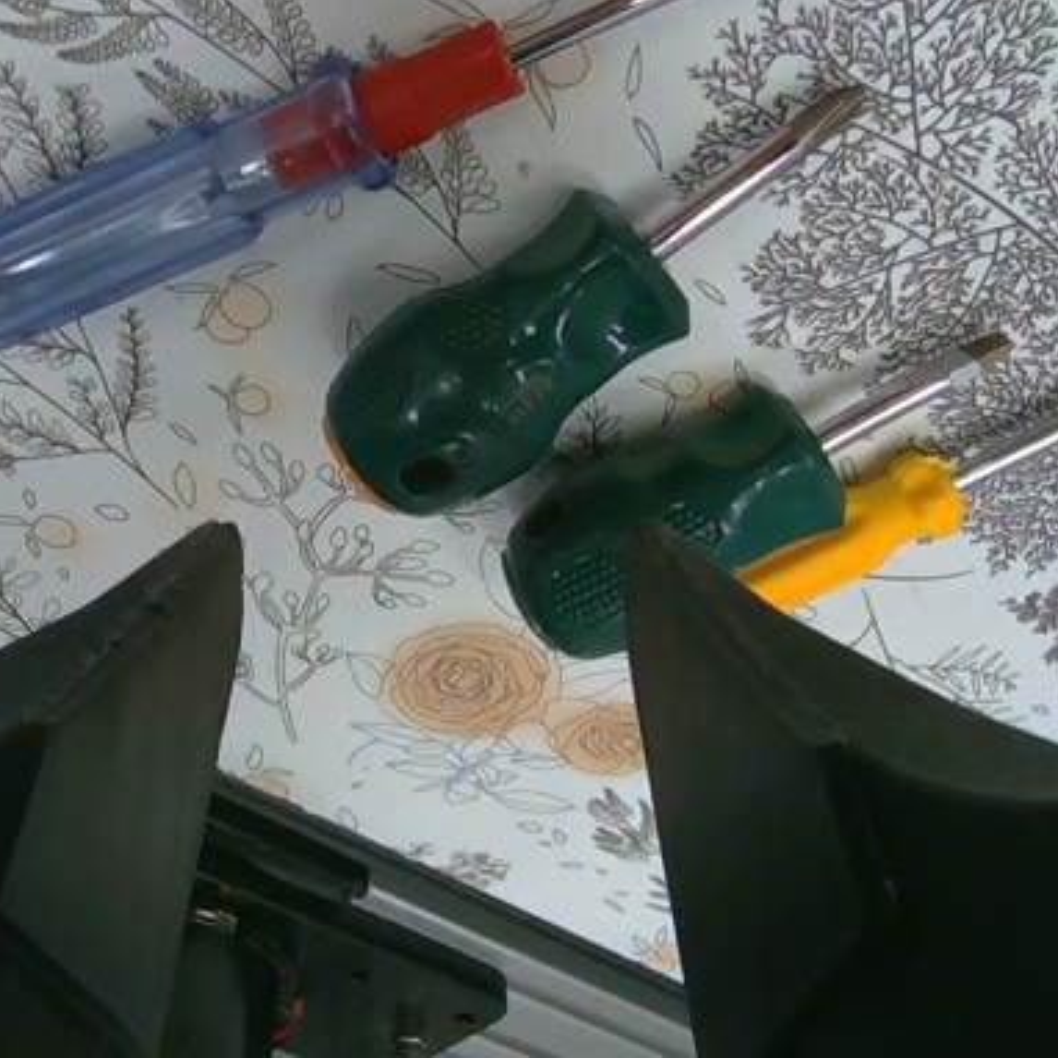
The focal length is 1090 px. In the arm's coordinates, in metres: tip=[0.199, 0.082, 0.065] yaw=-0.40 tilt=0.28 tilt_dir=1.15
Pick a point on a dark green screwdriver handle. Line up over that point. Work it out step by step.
Dark green screwdriver handle: pixel (455, 394)
Going straight down, the gripper lands at: (432, 447)
Gap right in the image ≈ 0.003 m
Gap up in the image ≈ 0.008 m
Image right, in the arm's axes = (cos(yaw), sin(yaw)) = (cos(-0.40), sin(-0.40)) = (0.921, -0.389)
Image up, in the arm's axes = (-sin(yaw), cos(yaw)) = (0.389, 0.921)
Move = gap right × image right + gap up × image up = 0.003 × (0.921, -0.389) + 0.008 × (0.389, 0.921) = (0.006, 0.006) m
Target = tip + move = (0.199, 0.082) + (0.006, 0.006) = (0.205, 0.088) m
Distance to move = √(0.006² + 0.006²) = 0.008 m
Already lined up (within 0.02 m)? 0.008 < 0.02, so yes
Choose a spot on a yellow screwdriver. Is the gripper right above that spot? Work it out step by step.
Yellow screwdriver: pixel (912, 502)
Going straight down, the gripper lands at: (432, 447)
Gap right in the image ≈ 0.088 m
Gap up in the image ≈ -0.029 m
Image right, in the arm's axes = (cos(yaw), sin(yaw)) = (cos(-0.40), sin(-0.40)) = (0.921, -0.389)
Image up, in the arm's axes = (-sin(yaw), cos(yaw)) = (0.389, 0.921)
Move = gap right × image right + gap up × image up = 0.088 × (0.921, -0.389) + (-0.029) × (0.389, 0.921) = (0.070, -0.061) m
Target = tip + move = (0.199, 0.082) + (0.070, -0.061) = (0.269, 0.021) m
Distance to move = √(0.070² + (-0.061)²) = 0.093 m
Lined up (within 0.02 m)? 0.093 ≥ 0.02, so no
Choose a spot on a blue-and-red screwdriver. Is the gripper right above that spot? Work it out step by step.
Blue-and-red screwdriver: pixel (148, 214)
Going straight down, the gripper lands at: (432, 447)
Gap right in the image ≈ -0.043 m
Gap up in the image ≈ 0.033 m
Image right, in the arm's axes = (cos(yaw), sin(yaw)) = (cos(-0.40), sin(-0.40)) = (0.921, -0.389)
Image up, in the arm's axes = (-sin(yaw), cos(yaw)) = (0.389, 0.921)
Move = gap right × image right + gap up × image up = -0.043 × (0.921, -0.389) + 0.033 × (0.389, 0.921) = (-0.027, 0.047) m
Target = tip + move = (0.199, 0.082) + (-0.027, 0.047) = (0.172, 0.129) m
Distance to move = √((-0.027)² + 0.047²) = 0.054 m
Lined up (within 0.02 m)? 0.054 ≥ 0.02, so no
